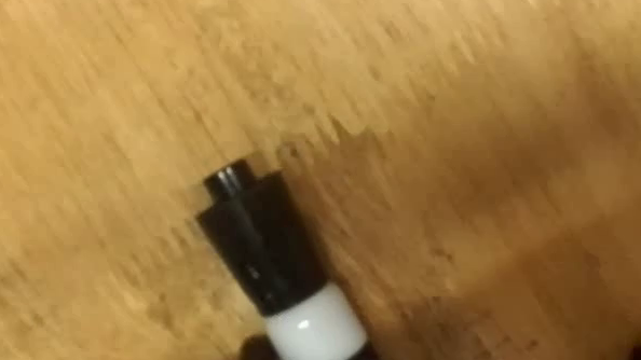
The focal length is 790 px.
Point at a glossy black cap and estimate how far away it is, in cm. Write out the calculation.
Location: (249, 220)
Edge pixels: (223, 167), (293, 305)
Span in pixels = sqrt((293 - 223)^2 + (305 - 167)^2) = 155 px
True span: about 2.9 cm
Distance = focal length * true span / span in pixels = 790 * 2.9 / 155 = 14.8 cm
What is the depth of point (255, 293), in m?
0.146
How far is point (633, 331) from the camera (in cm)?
16.1
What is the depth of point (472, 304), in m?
0.160
